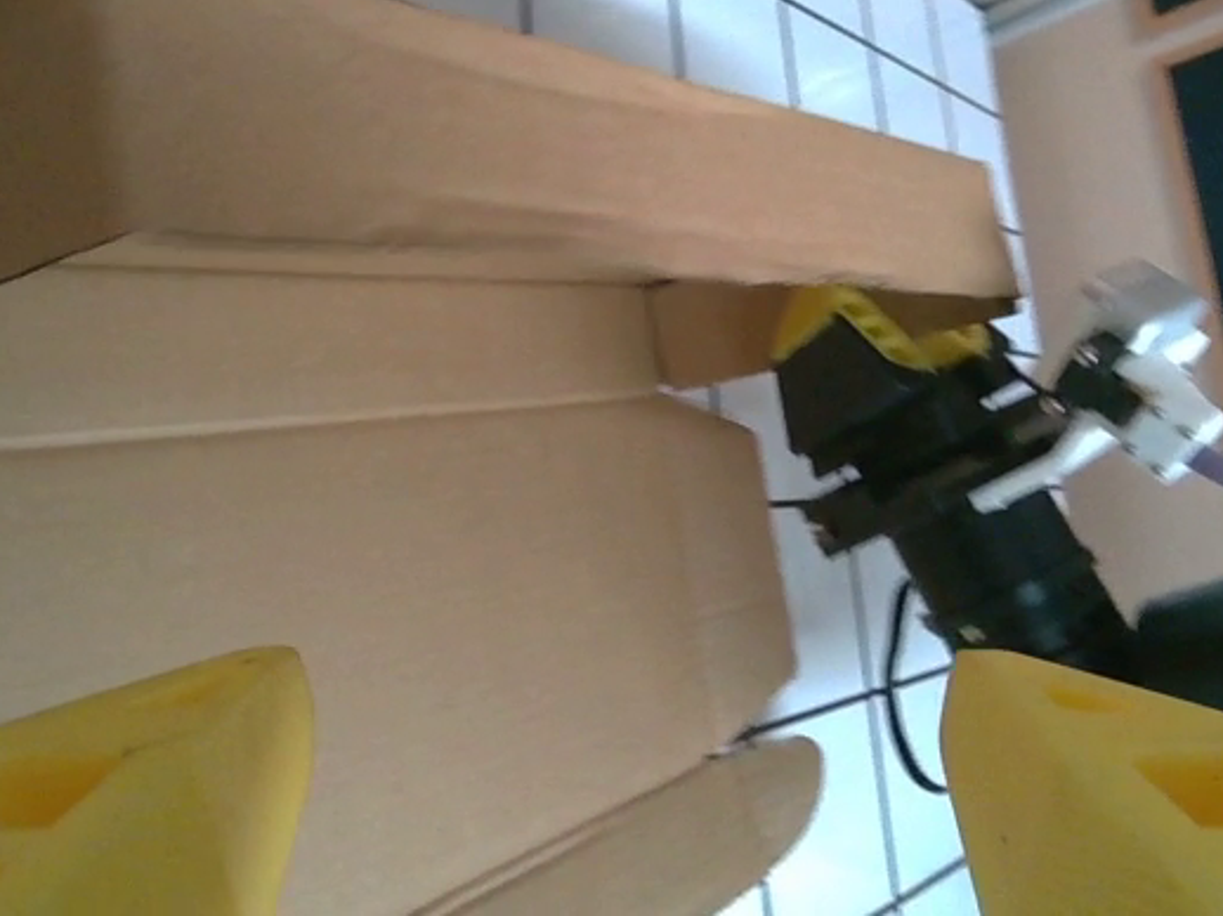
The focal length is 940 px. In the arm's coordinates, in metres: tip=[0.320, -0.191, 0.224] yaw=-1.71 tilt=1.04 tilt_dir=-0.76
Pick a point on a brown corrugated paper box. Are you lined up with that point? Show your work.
Brown corrugated paper box: pixel (289, 291)
Where the gripper would land if lowered straight down: (39, 672)
Gap right in the image ≈ 0.052 m
Gap up in the image ≈ 0.119 m
Image right, in the arm's axes = (cos(yaw), sin(yaw)) = (cos(-1.71), sin(-1.71)) = (-0.139, -0.990)
Image up, in the arm's axes = (-sin(yaw), cos(yaw)) = (0.990, -0.139)
Move = gap right × image right + gap up × image up = 0.052 × (-0.139, -0.990) + 0.119 × (0.990, -0.139) = (0.111, -0.068) m
Goal = tip + move = (0.320, -0.191) + (0.111, -0.068) = (0.431, -0.259) m
Length of the move = √(0.111² + (-0.068)²) = 0.130 m
Lined up (within 0.02 m)? 0.130 ≥ 0.02, so no
